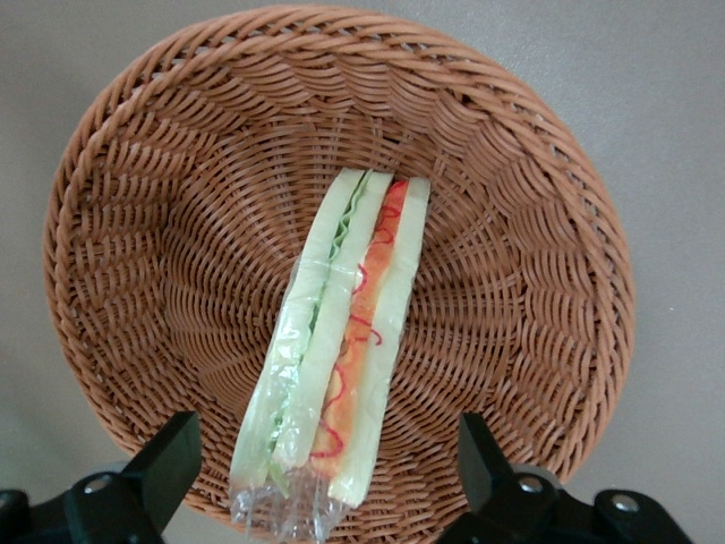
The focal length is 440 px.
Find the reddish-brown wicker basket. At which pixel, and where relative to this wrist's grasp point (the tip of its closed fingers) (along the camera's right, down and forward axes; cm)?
[148,193], offset (-10.7, -9.9, 7.7)

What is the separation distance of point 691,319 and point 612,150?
0.102m

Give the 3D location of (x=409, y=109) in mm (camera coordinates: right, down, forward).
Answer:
(20, -77, 200)

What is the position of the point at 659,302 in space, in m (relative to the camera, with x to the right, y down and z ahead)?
(0.158, 0.013, 0.234)

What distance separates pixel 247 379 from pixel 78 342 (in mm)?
96

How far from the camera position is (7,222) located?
297mm

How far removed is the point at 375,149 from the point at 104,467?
33.8 centimetres

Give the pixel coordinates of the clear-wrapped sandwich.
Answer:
[341,341]

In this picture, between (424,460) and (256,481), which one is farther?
(424,460)

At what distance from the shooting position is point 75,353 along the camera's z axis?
24.2 cm

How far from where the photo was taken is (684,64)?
198 mm

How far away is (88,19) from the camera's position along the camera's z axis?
24.2cm

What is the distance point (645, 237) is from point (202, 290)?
248 mm

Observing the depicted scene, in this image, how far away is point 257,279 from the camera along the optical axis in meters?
0.259

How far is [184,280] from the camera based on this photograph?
26.6 centimetres

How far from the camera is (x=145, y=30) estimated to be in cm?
23.8

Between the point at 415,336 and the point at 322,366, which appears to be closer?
the point at 322,366

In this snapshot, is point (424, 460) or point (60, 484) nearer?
point (424, 460)

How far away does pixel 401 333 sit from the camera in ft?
0.591
